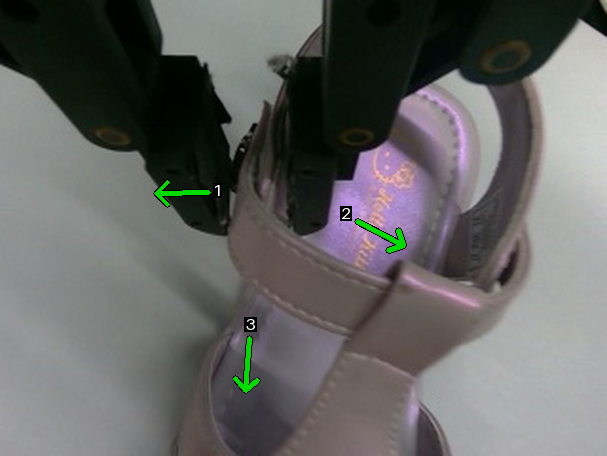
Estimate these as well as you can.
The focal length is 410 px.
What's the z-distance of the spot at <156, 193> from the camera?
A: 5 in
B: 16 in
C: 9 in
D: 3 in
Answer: A: 5 in
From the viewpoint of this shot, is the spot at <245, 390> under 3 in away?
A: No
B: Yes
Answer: A: No
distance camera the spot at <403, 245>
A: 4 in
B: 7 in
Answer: A: 4 in
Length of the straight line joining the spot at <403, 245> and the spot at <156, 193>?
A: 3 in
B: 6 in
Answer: A: 3 in
